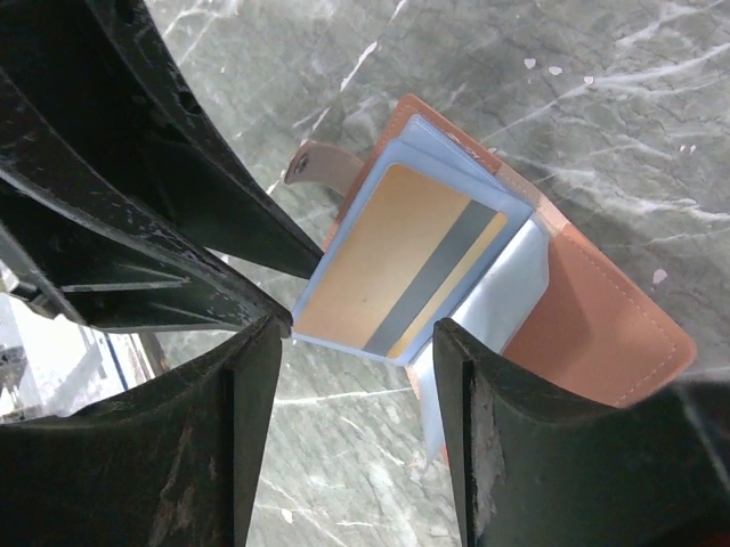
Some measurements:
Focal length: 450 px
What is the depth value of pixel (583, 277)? 168mm
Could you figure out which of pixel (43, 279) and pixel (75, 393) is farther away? Pixel (75, 393)
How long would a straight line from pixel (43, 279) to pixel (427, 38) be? 179mm
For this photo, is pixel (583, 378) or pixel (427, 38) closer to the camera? Pixel (583, 378)
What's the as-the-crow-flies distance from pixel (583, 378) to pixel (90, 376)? 561mm
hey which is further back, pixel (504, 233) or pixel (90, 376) Pixel (90, 376)
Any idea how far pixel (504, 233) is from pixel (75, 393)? 626mm
